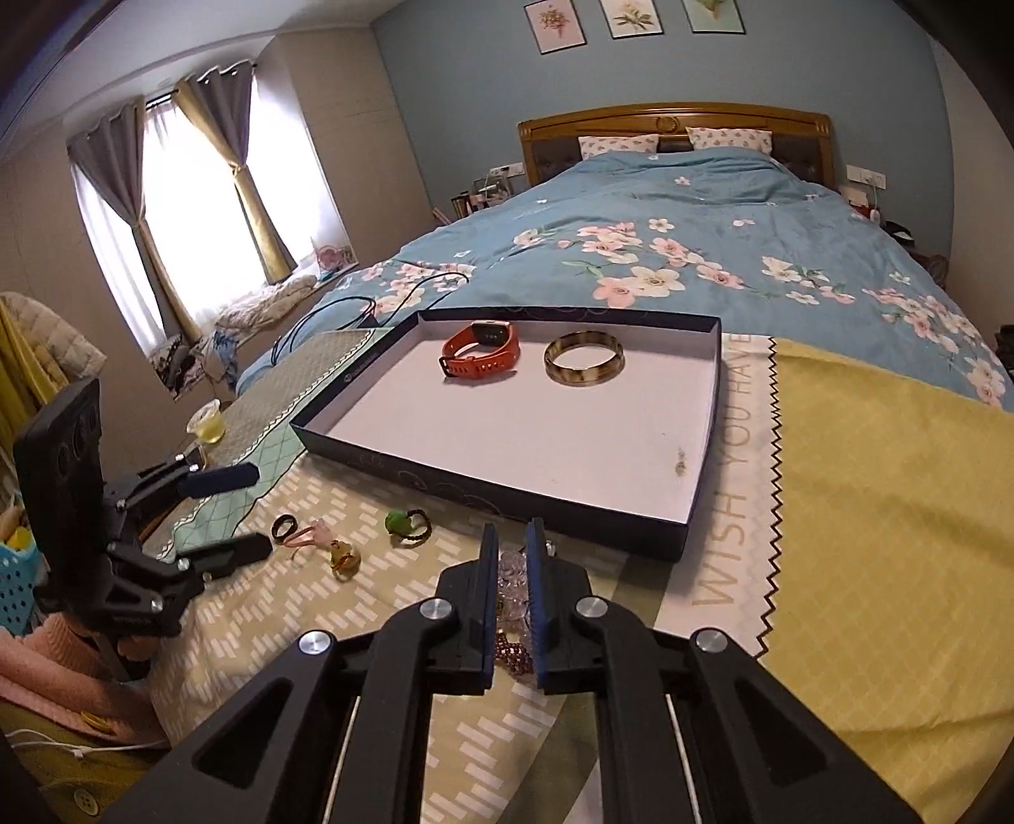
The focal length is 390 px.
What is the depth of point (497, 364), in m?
0.305
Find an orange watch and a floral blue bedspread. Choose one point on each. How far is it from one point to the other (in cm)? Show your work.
Orange watch: pixel (487, 333), depth ≈ 33.9 cm
Floral blue bedspread: pixel (720, 232), depth ≈ 73.1 cm
Gap in the image plane ≈ 65.3 cm
Depth gap = 73.1 - 33.9 = 39.2 cm
Straight-line distance = sqrt(gap in the image plane^2 + depth gap^2) = sqrt(65.3^2 + 39.2^2) = 76.2 cm
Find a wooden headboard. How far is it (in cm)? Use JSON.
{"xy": [540, 135], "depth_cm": 179.4}
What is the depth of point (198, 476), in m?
0.194
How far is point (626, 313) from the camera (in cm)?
28.7
